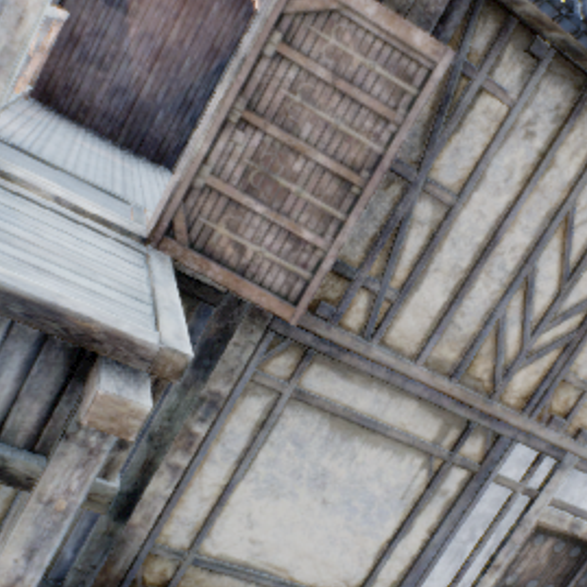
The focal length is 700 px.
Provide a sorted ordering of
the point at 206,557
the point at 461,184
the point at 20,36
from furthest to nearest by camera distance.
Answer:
1. the point at 206,557
2. the point at 461,184
3. the point at 20,36

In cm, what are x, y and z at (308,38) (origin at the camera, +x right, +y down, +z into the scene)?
(12, -170, 470)

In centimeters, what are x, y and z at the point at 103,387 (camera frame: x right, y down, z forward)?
(-81, 41, 305)

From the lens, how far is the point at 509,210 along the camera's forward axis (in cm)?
567

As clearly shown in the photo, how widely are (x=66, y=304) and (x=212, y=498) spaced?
322 centimetres

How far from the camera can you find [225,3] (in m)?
9.63

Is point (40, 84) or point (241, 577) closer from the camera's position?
point (241, 577)

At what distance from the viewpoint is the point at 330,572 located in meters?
6.53

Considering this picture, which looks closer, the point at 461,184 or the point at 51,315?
the point at 51,315

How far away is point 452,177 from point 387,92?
1048mm

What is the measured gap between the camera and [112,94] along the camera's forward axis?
382 inches

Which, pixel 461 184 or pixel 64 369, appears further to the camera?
pixel 461 184

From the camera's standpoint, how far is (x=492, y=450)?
645 cm

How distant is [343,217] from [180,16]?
591 centimetres

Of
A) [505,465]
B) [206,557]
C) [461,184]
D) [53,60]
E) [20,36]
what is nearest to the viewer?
[20,36]

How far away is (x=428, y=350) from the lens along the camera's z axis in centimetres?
592

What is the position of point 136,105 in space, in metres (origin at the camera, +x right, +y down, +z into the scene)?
(-2.13, -2.57, 9.82)

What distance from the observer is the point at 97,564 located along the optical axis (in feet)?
19.2

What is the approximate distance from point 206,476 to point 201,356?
3.73 ft

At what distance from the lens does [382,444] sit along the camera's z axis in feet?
20.3

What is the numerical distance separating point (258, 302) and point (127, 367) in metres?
1.83

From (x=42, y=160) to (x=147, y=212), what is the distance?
3.27ft

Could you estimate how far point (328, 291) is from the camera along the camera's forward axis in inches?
219
